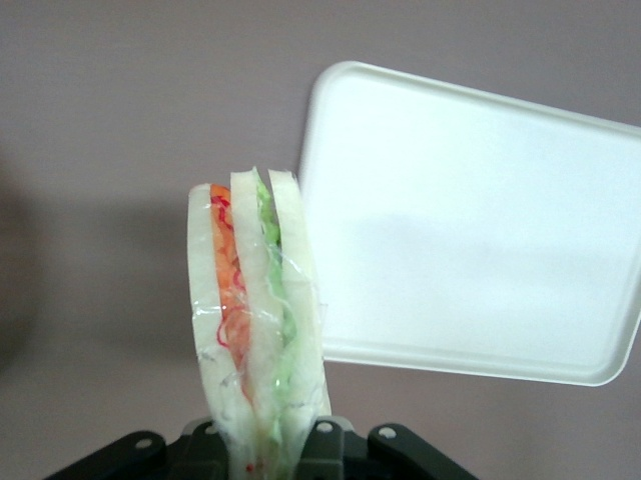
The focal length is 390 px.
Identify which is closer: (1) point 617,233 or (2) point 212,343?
(2) point 212,343

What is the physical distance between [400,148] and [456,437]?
31.0 cm

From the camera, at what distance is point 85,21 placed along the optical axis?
11.88 inches

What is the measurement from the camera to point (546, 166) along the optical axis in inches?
14.65

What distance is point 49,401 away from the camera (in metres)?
0.349

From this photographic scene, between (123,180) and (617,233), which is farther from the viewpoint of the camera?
(617,233)

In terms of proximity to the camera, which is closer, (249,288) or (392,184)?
(249,288)

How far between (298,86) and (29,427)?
0.389m

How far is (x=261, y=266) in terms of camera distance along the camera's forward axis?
0.423 ft

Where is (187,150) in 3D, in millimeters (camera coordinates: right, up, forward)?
(-115, 80, 328)

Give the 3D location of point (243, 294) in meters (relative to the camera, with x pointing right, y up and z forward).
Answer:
(-0.025, -0.016, 0.124)

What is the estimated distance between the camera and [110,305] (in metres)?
0.342

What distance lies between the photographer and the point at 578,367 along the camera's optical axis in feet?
1.374

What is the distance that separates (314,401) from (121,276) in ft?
0.933

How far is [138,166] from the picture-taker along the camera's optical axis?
0.325 meters

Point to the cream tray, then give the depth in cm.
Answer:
(471, 220), 37.1 cm

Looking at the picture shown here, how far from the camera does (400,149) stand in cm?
35.0

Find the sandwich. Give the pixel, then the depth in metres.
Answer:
(255, 320), 0.121 metres

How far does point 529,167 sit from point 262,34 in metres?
0.272
